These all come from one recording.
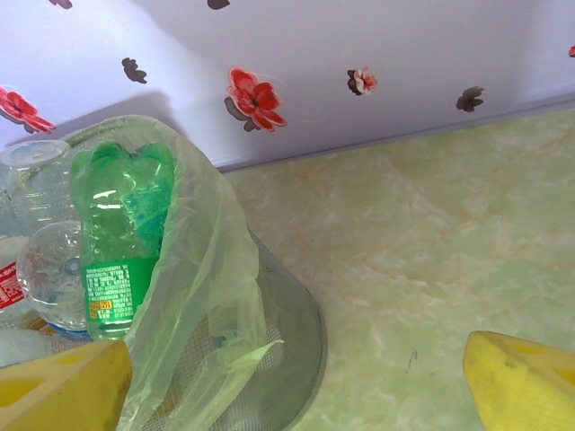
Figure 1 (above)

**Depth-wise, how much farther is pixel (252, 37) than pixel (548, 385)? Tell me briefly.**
Pixel (252, 37) is farther by 14.3 in.

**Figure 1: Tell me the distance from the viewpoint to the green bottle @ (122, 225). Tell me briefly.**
7.8 in or so.

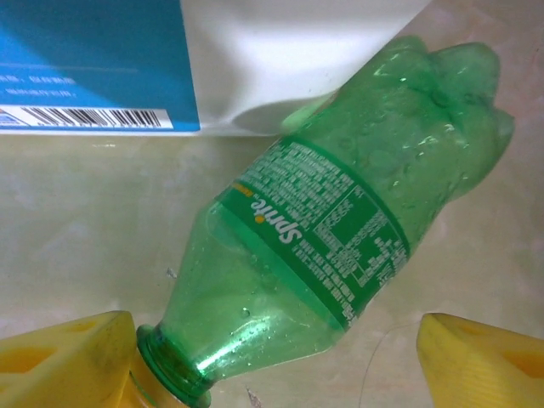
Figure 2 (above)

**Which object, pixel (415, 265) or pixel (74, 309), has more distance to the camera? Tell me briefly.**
My answer is pixel (415, 265).

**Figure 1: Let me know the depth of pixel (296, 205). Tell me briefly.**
It's about 20.8 in away.

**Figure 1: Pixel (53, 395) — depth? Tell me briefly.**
About 2.6 in from the camera.

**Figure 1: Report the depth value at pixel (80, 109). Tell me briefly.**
Pixel (80, 109) sits about 22.6 in away.

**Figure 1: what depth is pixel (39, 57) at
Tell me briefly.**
Roughly 19.5 in from the viewpoint.

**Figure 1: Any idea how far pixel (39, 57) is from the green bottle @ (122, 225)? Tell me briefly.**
Looks like 18.1 in.

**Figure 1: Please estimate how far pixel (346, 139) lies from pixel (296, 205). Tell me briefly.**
It's about 5.2 in.

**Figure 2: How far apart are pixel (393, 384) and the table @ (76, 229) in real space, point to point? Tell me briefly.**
It comes to 5.9 in.

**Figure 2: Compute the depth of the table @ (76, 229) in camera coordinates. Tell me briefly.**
The depth is 5.3 in.

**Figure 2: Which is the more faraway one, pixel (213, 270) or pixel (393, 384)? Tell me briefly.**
Pixel (393, 384) is further.

